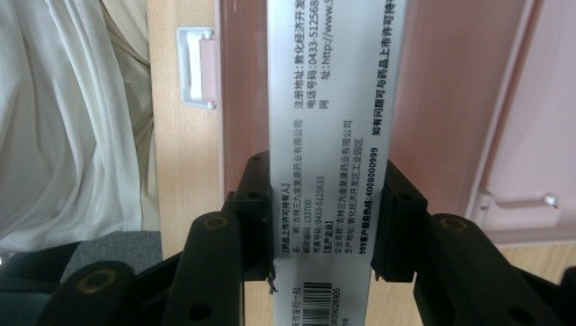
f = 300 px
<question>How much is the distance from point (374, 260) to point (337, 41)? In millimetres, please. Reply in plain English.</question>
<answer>The distance from point (374, 260) to point (337, 41) is 61mm.</answer>
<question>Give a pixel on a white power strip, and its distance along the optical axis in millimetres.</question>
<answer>I don't see a white power strip.</answer>
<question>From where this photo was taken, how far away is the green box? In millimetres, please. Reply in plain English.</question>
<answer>No green box in view, so I can't say.</answer>
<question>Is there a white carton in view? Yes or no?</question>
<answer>yes</answer>
